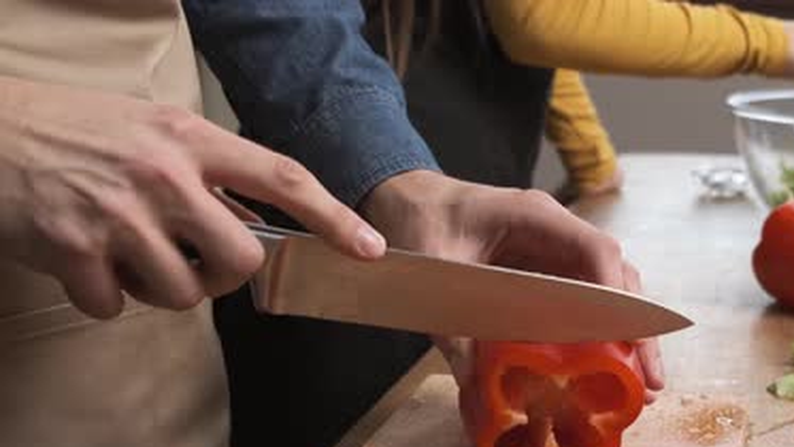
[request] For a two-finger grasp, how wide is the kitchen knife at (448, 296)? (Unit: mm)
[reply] ~36 mm
